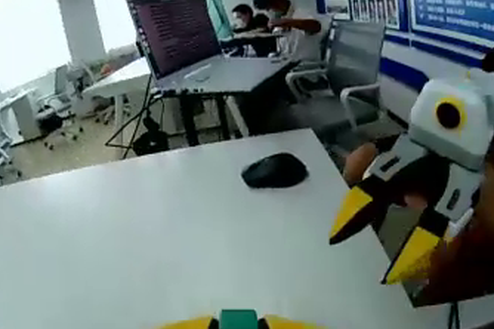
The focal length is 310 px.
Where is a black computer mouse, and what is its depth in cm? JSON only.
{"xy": [274, 171], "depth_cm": 47.0}
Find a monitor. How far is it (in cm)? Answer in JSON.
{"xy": [173, 33], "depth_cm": 75.1}
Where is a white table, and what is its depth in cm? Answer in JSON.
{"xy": [122, 237], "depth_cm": 42.8}
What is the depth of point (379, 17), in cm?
217.2
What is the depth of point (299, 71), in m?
1.94
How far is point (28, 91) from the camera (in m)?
3.68
